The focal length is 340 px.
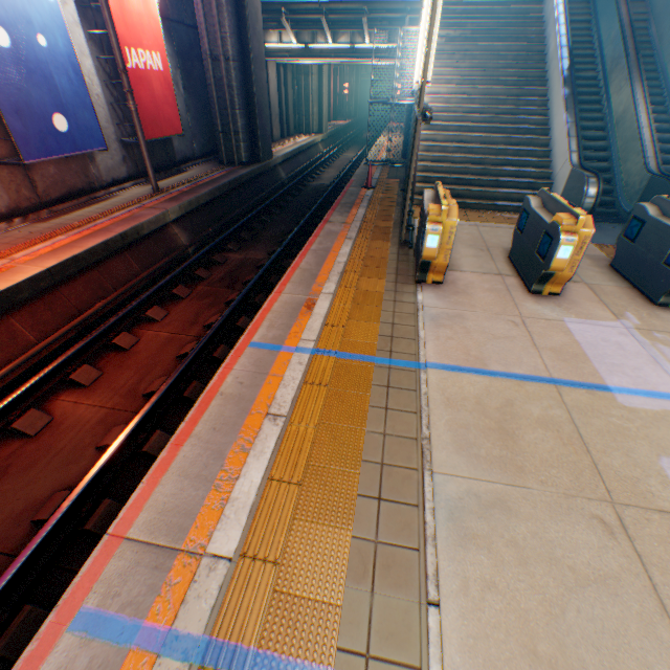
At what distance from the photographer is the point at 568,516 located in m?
2.78

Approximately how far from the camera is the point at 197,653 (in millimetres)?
2080

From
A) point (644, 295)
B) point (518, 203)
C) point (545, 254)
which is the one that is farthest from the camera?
point (518, 203)

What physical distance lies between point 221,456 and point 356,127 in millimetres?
48643

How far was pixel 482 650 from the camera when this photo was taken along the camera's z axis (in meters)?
2.10

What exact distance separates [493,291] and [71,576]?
22.5ft

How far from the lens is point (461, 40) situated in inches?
485

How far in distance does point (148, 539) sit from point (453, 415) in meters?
3.02

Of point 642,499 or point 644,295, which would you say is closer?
point 642,499

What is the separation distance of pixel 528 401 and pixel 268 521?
3.05 meters

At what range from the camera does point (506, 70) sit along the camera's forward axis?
37.9ft

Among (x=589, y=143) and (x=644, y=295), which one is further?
(x=589, y=143)

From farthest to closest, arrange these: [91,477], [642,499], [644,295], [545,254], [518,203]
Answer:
[518,203] > [644,295] > [545,254] > [91,477] > [642,499]

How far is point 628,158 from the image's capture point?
9.67 meters

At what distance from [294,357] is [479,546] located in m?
2.80

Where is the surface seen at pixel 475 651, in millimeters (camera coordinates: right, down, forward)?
(879, 1977, 2092)

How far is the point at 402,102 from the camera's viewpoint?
568 inches

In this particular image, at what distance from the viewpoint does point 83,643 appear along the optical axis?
6.95 feet

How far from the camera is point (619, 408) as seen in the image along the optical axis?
12.3 ft

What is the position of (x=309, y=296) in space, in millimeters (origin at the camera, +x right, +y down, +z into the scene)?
(-439, -654, 5734)

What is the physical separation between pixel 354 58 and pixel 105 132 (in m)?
14.2

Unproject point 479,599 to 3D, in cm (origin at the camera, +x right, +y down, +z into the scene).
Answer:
(100, 182, 231)

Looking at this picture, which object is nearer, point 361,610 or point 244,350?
point 361,610
